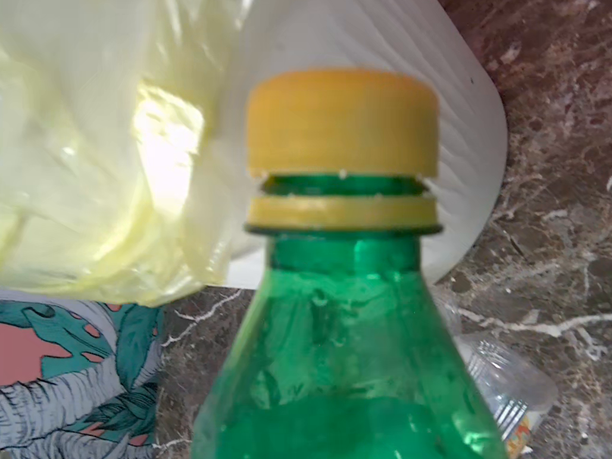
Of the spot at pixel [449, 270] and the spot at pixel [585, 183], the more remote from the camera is the spot at pixel [449, 270].
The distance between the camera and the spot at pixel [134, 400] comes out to 28.3 inches.
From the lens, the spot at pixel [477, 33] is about 14.0 inches away.
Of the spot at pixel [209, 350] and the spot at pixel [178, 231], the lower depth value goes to the spot at pixel [178, 231].
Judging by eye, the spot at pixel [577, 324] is 9.5 inches from the camera.
